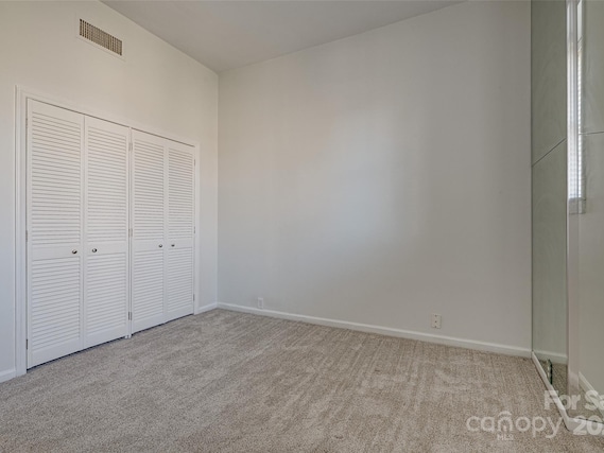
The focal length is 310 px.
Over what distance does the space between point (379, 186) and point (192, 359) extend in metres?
2.40

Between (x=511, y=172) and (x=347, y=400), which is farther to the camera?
(x=511, y=172)

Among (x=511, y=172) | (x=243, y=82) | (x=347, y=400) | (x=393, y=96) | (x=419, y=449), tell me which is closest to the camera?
(x=419, y=449)

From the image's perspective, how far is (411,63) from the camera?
3.07 m

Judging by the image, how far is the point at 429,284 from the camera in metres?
2.99

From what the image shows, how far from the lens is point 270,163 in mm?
3920

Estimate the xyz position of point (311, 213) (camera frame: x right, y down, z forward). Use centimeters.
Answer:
(12, -15, 364)

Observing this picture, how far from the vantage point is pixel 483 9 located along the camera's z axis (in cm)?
274

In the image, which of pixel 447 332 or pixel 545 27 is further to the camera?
pixel 447 332

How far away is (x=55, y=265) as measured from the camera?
2685 millimetres

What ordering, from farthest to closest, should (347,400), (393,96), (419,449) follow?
(393,96), (347,400), (419,449)

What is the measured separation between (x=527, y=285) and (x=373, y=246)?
54.8 inches

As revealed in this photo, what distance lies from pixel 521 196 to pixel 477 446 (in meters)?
2.00

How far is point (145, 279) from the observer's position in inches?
136

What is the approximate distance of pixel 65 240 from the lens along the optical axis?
2.75m

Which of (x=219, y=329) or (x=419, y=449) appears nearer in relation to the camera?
(x=419, y=449)

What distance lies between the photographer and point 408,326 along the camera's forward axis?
3.09m

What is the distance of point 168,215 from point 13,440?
7.71 ft

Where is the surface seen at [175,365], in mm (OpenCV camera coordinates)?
(-1034, 1144, 2589)

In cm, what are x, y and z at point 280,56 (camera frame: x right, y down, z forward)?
(-26, -210, 384)

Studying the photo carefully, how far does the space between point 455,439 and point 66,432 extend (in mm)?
2148

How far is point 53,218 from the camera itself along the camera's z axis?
267 centimetres

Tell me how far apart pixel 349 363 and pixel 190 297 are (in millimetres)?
2310
